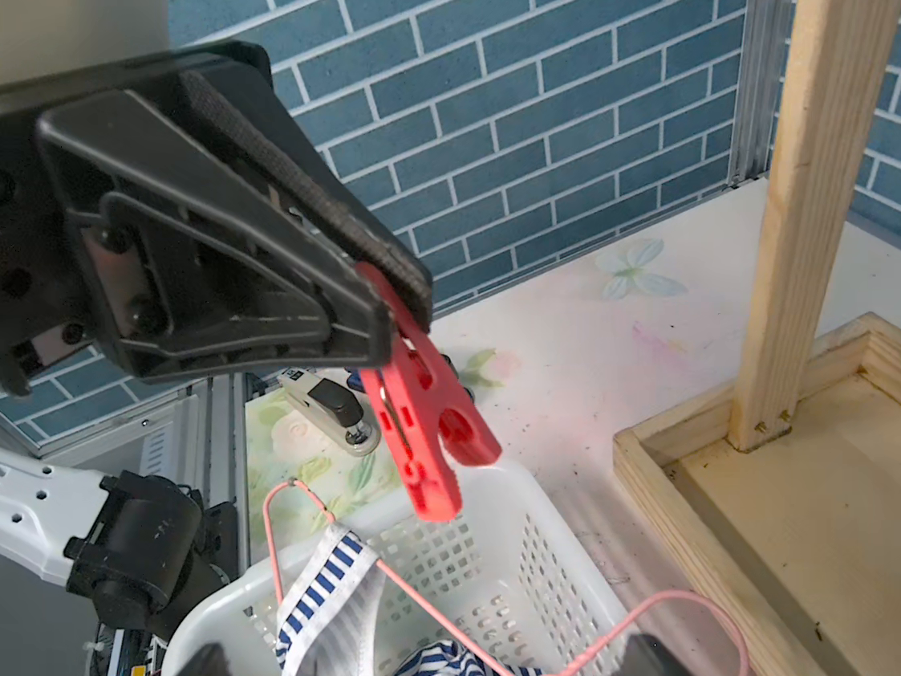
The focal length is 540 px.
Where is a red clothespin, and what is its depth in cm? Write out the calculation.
Pixel: (420, 412)
Edges: (372, 406), (452, 369)
Apparent span = √((452 - 372)² + (406 - 369)²) = 88 px
Actual span ≈ 1.9 cm
Distance from the camera = focal length · actual span / apparent span = 540 · 1.9 / 88 = 11.7 cm
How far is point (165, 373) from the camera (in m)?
0.127
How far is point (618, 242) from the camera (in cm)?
67.5
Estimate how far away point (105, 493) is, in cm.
37.7
